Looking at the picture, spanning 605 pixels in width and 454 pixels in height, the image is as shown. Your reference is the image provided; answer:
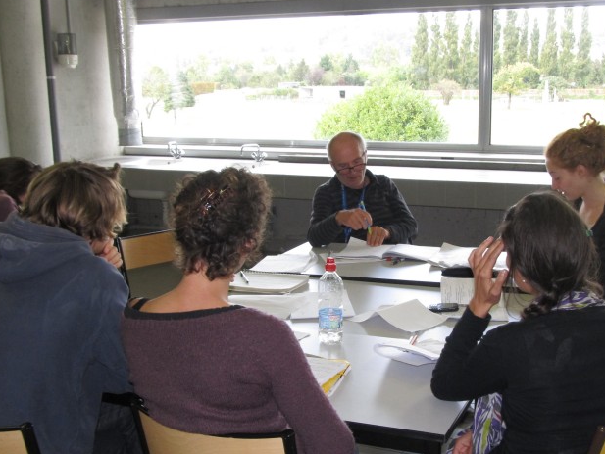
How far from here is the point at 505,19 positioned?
5563 millimetres

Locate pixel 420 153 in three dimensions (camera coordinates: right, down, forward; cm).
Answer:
(91, -57, 599)

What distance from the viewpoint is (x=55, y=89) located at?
588 centimetres

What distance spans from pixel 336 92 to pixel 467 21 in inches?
47.8

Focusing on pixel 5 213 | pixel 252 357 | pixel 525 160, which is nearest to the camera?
pixel 252 357

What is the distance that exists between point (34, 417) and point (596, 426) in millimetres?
1198

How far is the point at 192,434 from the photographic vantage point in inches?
57.8

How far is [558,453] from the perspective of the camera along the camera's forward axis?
157 centimetres

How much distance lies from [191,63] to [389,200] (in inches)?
144

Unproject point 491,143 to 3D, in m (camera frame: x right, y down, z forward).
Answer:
(1.42, -0.62, 5.78)

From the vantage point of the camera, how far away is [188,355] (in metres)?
1.50

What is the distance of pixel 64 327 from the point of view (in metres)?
1.71

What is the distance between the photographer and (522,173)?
5309 mm

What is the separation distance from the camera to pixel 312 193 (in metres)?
5.33

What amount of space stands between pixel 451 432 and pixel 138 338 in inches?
27.7

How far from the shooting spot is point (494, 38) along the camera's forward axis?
5626 millimetres

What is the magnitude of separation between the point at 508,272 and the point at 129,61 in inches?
210

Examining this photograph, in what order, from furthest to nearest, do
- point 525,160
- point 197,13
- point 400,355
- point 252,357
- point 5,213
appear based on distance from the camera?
point 197,13 → point 525,160 → point 5,213 → point 400,355 → point 252,357

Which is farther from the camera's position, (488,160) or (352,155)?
(488,160)

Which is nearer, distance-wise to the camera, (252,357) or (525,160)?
(252,357)

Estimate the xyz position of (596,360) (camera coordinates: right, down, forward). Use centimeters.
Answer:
(60, 27, 154)

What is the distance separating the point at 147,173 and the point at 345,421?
14.8 ft

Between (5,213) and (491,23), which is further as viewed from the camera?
(491,23)
